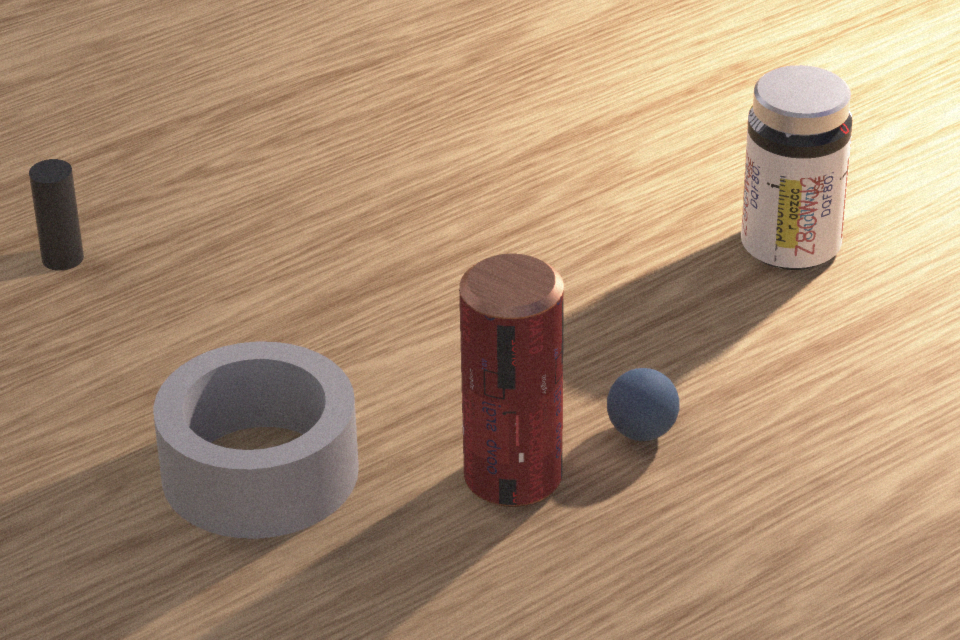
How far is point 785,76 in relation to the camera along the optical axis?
1.48 m

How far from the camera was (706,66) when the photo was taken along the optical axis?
1.70m

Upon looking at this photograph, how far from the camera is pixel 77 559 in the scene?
132.6 centimetres

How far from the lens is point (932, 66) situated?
1.70 meters

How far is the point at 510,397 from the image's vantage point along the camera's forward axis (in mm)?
1302

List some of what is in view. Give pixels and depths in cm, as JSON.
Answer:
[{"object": "ball", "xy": [643, 404], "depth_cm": 136.9}, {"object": "can", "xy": [512, 379], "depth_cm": 129.5}]

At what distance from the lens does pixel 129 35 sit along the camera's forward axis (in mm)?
1742

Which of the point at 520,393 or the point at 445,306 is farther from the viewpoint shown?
the point at 445,306

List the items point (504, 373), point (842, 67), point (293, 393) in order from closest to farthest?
point (504, 373) < point (293, 393) < point (842, 67)

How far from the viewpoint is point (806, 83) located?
147.3 centimetres

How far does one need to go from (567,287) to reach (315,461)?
0.817ft

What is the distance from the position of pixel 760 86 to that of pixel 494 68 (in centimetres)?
27.9

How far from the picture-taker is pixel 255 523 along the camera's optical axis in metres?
1.33

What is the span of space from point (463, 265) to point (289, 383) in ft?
0.60

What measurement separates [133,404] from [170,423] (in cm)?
9.4

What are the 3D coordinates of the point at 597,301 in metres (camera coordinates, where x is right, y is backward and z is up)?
(0.069, -1.496, 0.011)

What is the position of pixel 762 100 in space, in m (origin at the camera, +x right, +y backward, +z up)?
(0.162, -1.460, 0.126)

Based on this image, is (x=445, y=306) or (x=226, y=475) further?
(x=445, y=306)
